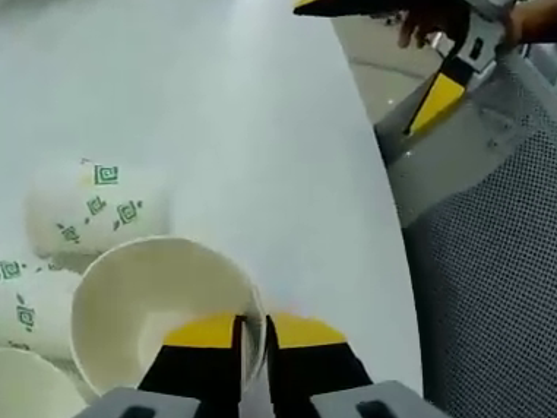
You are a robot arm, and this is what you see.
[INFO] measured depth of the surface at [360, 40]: 88.4 inches
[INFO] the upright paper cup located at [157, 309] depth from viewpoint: 5.0 inches
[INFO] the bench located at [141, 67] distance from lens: 12.4 inches
